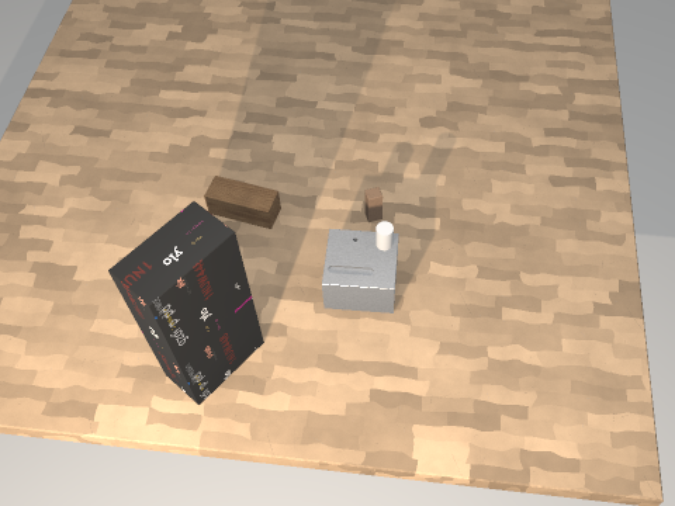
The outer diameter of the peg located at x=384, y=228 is 22 mm.
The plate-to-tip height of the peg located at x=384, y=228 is 33 mm.
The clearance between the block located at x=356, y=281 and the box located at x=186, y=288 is 90 mm.
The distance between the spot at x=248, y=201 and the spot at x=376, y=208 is 175 mm.
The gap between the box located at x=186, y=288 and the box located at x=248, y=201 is 143 mm.
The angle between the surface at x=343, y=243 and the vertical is 90°.
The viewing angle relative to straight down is 34°.
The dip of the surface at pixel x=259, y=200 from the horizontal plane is 0°.
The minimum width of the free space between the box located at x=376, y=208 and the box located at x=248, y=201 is 119 mm.
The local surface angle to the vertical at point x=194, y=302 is 0°.
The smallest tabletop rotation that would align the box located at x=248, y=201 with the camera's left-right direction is 19°.
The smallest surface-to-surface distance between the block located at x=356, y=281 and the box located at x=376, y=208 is 57 mm.
